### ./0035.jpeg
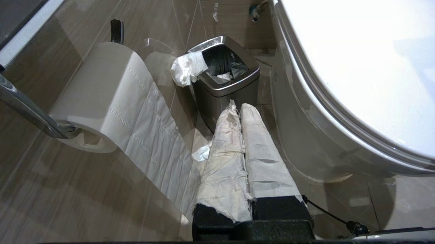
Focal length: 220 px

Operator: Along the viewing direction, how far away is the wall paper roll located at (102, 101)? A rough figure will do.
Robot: 20 cm
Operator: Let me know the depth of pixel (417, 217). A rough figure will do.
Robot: 64 cm
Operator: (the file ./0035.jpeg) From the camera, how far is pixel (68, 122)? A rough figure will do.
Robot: 18 cm
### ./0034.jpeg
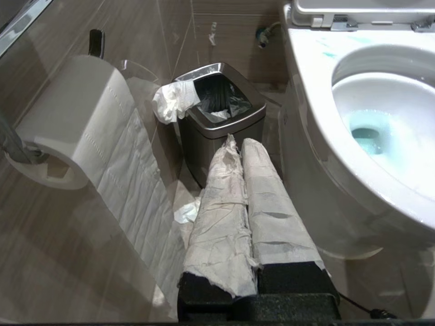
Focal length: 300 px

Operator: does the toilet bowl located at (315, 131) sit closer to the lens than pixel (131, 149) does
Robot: Nope
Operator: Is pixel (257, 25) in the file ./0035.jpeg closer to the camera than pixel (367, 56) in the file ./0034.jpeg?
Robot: Nope
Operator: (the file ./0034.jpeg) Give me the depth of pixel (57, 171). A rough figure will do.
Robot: 23 cm
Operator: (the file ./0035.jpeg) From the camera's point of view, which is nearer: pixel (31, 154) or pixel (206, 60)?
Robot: Pixel (31, 154)
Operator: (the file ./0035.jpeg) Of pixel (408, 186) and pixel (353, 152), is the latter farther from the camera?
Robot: Nope
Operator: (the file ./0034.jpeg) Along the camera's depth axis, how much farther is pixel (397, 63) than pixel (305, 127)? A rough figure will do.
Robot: 11 cm
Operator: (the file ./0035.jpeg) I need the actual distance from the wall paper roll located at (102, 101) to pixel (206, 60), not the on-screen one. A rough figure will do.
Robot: 60 cm
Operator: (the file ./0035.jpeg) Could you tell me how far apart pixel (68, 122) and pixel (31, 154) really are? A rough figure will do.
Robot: 9 cm
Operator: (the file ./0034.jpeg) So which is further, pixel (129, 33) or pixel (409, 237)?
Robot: Pixel (129, 33)
